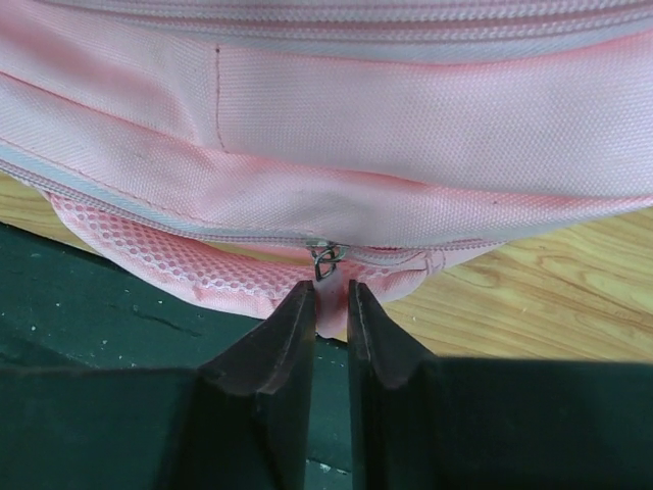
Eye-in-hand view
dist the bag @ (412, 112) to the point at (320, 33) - 24 millimeters
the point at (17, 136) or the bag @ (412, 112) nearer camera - The bag @ (412, 112)
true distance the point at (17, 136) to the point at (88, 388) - 109 millimeters
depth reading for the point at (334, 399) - 226 millimeters
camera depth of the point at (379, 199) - 103 millimeters
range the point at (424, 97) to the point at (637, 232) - 198 millimeters
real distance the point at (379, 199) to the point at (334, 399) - 153 millimeters
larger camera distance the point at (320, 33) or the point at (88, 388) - The point at (320, 33)
